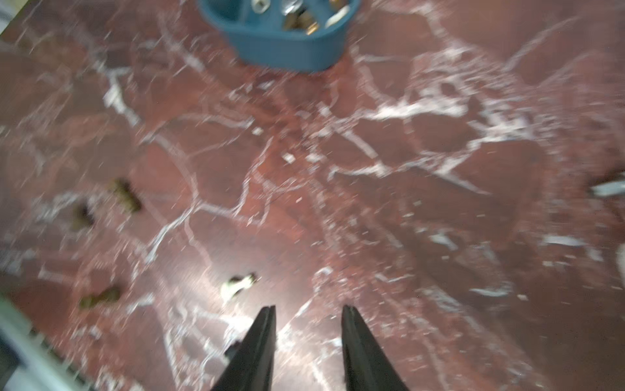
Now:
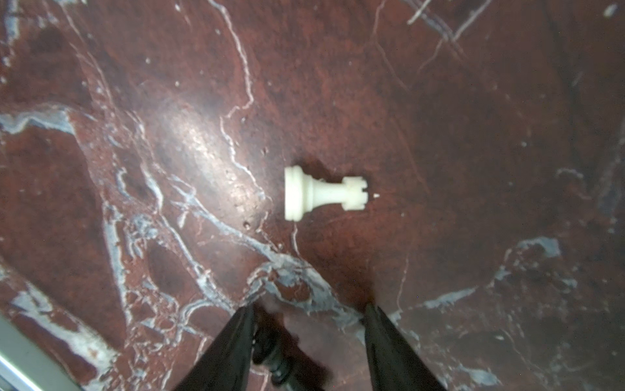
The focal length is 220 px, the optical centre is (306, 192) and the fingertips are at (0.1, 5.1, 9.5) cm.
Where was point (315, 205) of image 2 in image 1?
[234, 292]
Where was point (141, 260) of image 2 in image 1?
[180, 347]
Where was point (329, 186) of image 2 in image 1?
[238, 283]
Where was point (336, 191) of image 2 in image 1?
[240, 284]
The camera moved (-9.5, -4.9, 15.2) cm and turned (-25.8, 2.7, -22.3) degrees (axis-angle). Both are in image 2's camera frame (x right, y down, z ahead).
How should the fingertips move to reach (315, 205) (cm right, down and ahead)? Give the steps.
Same point in image 1: (234, 292)
Lens distortion: small
Without the rotation = (234, 292) rotated by (25.8, -2.7, 22.3) degrees = (215, 156)
Shift in x = 215 − 315 = -100 px
Pixels from centre = 215 − 306 = -91 px
Depth = (focal length × move right − pixels from centre × move ahead) / shift = (220 × (-9.5) − (-91) × 15.2) / (-100) = (-2090 − (-1383.2)) / (-100) = -706.8 / (-100) = 7.1 cm
Right of the camera = (x − centre x) × depth / focal length = (315 − 306) × 7.1 / 220 = 0.3 cm
Down from the camera = (y − centre y) × depth / focal length = (205 − 192) × 7.1 / 220 = 0.4 cm
From the fingertips = (right, down, depth) − fingertips = (0.3, 0.4, 7.1) − (0.1, 5.1, 9.5) = (0.2, -4.7, -2.4) cm
Would the fingertips close on that exact spot? no
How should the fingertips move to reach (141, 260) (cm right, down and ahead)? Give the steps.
Same point in image 1: (180, 347)
Lens distortion: small, but non-square pixels can throw off triangulation
Depth by eye ≈ 9.6 cm
Right of the camera ≈ -7.2 cm
Down from the camera ≈ 2.8 cm
From the fingertips = (right, down, depth) − fingertips = (-7.2, 2.8, 9.6) − (0.1, 5.1, 9.5) = (-7.3, -2.3, 0.1) cm
Would the fingertips close on that exact spot? no
